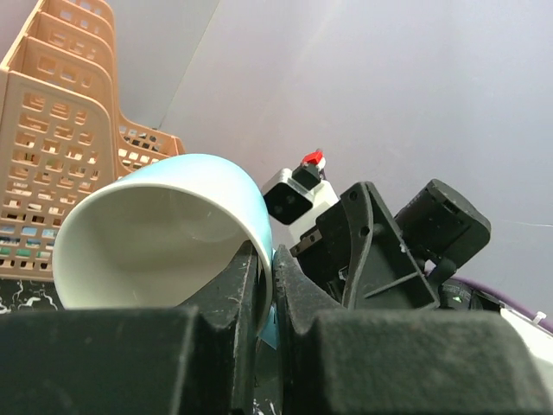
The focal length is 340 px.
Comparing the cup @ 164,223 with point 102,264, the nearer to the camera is point 102,264.
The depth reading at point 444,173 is 0.539 m.
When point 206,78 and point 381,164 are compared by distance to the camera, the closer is point 381,164.
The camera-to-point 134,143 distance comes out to 0.700 m.
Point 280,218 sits 0.329 m from the camera.
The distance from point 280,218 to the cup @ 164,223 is 0.162 m.
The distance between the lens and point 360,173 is 0.613 m.
